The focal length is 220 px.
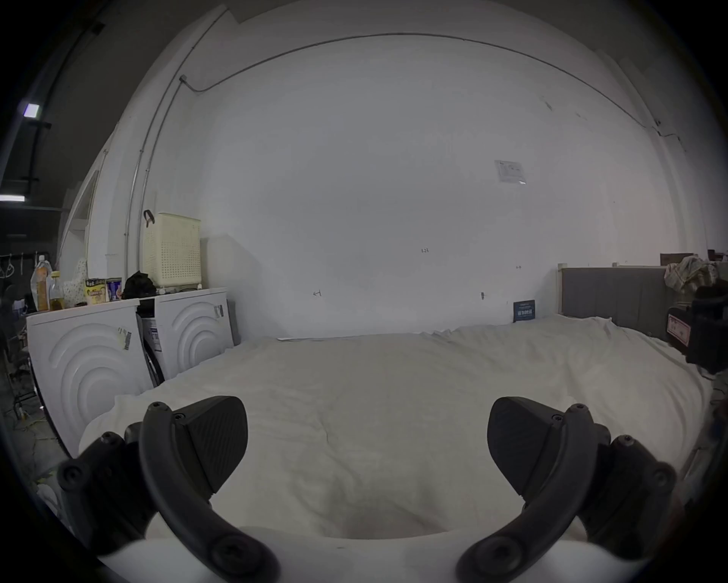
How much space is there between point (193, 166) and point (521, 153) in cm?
262.6

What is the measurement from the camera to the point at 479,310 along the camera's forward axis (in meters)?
1.16

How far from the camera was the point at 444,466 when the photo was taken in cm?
27.6

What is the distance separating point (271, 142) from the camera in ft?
4.00

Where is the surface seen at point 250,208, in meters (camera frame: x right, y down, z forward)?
(-0.778, -0.566, 1.270)

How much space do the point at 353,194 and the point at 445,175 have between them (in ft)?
1.87

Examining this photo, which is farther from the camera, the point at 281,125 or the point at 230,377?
the point at 281,125

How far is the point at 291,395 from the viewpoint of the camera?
1.820 feet

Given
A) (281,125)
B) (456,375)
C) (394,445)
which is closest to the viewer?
(394,445)

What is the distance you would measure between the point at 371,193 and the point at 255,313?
1.06m

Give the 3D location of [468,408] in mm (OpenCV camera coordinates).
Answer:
(245, 275, 424)

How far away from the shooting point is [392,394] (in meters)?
0.54

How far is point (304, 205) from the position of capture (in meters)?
1.23

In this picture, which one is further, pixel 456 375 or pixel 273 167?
pixel 273 167

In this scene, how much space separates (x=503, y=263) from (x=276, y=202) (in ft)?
4.81

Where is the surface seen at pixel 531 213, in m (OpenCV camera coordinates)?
(1.082, -0.513, 1.070)

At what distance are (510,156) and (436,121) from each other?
0.55 m

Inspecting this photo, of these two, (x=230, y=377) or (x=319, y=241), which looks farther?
(x=319, y=241)

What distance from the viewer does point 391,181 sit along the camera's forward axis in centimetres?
116.2

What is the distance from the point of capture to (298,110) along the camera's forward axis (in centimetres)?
118.0

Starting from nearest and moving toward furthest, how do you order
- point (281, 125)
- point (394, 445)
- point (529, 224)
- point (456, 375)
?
1. point (394, 445)
2. point (456, 375)
3. point (529, 224)
4. point (281, 125)

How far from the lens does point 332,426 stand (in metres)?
0.42

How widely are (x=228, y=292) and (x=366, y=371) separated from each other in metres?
1.19
